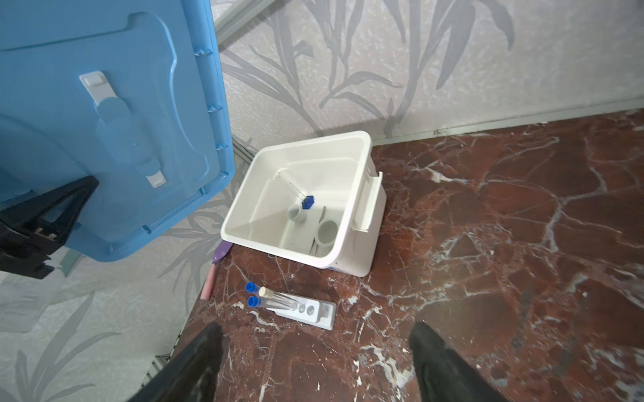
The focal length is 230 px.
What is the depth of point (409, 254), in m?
0.43
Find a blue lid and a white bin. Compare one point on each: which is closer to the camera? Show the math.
Blue lid: at (115, 109), depth ~ 24.4 cm
White bin: at (325, 168), depth ~ 53.0 cm
Depths: 24.4 < 53.0
Answer: blue lid
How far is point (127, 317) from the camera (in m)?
0.68
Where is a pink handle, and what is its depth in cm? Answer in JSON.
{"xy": [209, 283], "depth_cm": 71.7}
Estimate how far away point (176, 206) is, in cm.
39.3
